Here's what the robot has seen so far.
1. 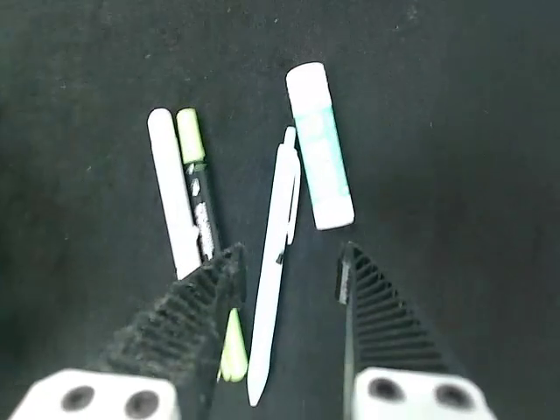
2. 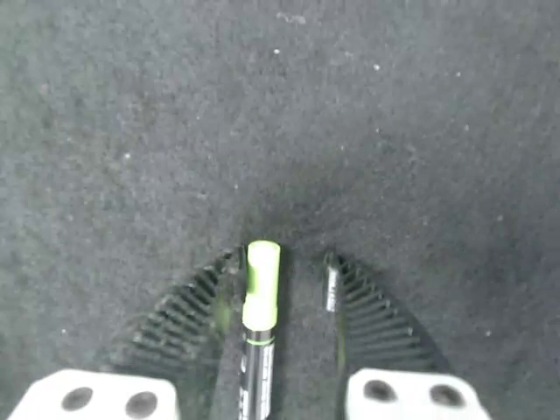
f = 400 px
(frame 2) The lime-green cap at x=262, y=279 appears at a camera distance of one hundred seventeen millimetres.
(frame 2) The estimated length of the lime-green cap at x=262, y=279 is twenty-seven millimetres.
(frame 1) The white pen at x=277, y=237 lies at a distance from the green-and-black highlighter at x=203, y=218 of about forty-one millimetres.
